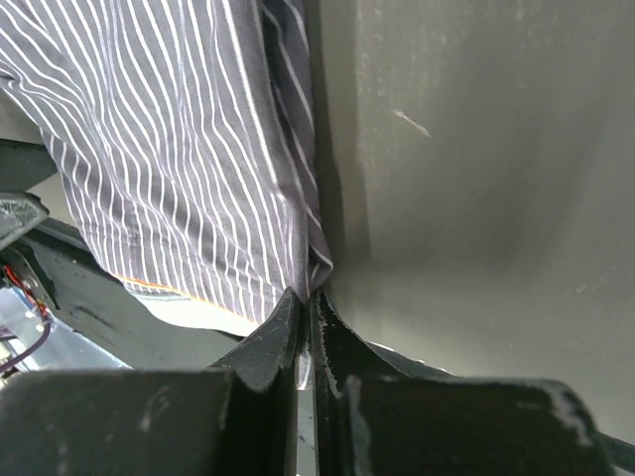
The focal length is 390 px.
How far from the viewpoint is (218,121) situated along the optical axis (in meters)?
0.125

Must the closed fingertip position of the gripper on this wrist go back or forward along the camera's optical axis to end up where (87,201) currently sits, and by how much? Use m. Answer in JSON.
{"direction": "forward", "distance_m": 0.049}

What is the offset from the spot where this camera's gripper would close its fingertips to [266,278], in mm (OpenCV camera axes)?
(-16, -6, 4)

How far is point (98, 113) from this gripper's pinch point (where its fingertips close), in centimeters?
11.7

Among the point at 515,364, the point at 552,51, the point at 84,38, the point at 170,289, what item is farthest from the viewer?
the point at 170,289

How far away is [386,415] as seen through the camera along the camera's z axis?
0.032 m

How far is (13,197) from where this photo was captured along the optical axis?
17.3cm

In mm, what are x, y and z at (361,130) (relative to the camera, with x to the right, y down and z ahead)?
(13, -31, 110)

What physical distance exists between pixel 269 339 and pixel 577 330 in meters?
0.085

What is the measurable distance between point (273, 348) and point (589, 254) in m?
0.080

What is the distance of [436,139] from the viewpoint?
0.100 metres

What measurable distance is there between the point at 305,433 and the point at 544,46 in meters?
0.111

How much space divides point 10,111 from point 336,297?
0.224 meters

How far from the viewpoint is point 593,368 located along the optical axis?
0.110m

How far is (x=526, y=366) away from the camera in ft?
0.402

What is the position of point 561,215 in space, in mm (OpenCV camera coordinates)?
(59, -6, 93)

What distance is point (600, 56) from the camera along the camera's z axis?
74mm

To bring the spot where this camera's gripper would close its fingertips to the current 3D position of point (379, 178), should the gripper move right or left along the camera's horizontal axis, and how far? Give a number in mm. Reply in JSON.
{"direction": "right", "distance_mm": 22}

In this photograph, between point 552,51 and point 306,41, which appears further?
point 306,41

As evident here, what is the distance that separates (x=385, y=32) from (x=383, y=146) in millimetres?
29

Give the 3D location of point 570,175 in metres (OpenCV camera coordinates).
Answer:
(0.057, -0.015, 0.087)

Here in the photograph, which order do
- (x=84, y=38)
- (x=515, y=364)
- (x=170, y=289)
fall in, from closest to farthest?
1. (x=515, y=364)
2. (x=84, y=38)
3. (x=170, y=289)

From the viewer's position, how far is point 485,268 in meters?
0.112

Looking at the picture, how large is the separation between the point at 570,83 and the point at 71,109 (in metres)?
0.192

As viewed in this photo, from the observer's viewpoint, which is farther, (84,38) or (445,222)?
(84,38)

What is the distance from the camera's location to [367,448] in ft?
0.101

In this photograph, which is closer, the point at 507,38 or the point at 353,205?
the point at 507,38
